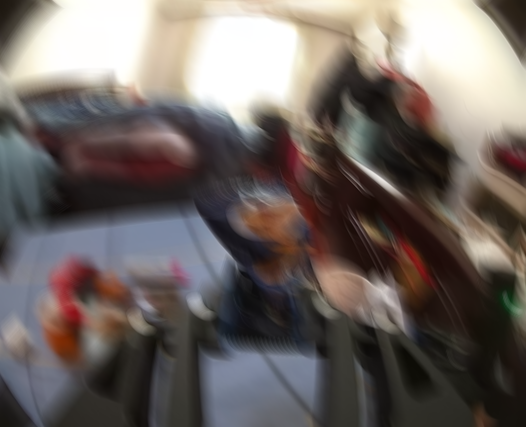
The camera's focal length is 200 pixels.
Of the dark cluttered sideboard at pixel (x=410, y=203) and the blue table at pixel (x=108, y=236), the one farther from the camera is the dark cluttered sideboard.
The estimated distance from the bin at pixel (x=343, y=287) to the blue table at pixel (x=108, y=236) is 60 centimetres.
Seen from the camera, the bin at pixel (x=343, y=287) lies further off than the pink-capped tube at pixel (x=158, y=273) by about 27 centimetres.
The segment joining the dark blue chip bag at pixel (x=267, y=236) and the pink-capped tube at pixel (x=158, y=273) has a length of 24 centimetres.
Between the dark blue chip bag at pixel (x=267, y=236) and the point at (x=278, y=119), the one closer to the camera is the dark blue chip bag at pixel (x=267, y=236).
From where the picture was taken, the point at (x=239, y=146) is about 84 centimetres away.
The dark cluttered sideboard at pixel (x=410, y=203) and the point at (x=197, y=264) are 66 centimetres apart.
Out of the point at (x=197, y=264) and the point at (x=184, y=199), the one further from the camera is the point at (x=184, y=199).
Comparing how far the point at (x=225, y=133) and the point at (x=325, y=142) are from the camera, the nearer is the point at (x=225, y=133).
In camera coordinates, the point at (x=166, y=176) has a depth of 48 centimetres.
